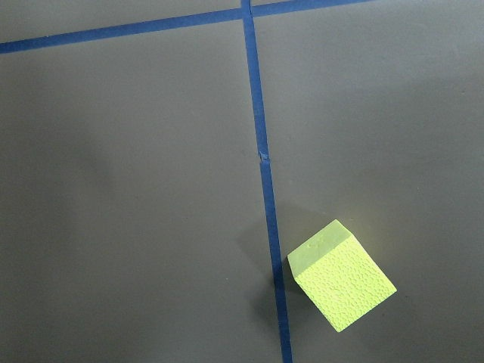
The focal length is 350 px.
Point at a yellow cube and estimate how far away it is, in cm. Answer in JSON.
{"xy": [335, 271], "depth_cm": 28.1}
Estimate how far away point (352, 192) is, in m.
0.335
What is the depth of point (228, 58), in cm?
32.4
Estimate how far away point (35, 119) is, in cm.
33.5
